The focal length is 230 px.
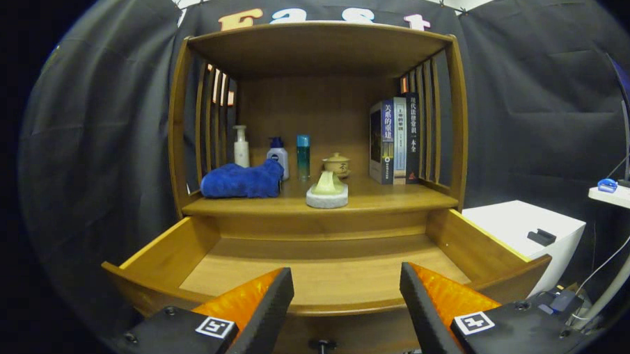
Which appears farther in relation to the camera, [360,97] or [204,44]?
[360,97]

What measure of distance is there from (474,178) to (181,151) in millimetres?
1290

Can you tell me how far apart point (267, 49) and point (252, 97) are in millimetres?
263

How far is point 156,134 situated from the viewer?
3.076ft

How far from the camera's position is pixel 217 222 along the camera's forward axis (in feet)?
1.605

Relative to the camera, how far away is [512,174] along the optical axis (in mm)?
884

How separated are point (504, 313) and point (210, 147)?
0.582 meters

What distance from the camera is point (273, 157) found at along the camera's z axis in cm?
64.6

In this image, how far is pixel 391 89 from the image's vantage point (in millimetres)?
674

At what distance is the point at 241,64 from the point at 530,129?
1.328m

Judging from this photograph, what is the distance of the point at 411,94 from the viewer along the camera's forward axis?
51.4 cm

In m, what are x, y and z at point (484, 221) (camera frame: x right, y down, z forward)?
(0.507, 0.157, 0.537)

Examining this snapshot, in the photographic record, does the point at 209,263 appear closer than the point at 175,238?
No

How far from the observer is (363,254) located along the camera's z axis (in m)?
0.419

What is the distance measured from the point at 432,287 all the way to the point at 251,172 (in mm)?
418

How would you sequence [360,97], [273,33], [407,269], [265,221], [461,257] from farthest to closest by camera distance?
[360,97]
[265,221]
[273,33]
[461,257]
[407,269]

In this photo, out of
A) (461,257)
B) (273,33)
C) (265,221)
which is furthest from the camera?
(265,221)

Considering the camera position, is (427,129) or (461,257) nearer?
(461,257)

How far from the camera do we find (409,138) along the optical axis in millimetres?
534

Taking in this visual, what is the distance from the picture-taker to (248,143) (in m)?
0.711

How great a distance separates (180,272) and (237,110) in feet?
1.812

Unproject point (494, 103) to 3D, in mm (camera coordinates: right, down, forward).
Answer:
(991, -489, 927)

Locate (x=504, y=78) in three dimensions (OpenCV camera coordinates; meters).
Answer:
(1.052, -0.668, 0.845)
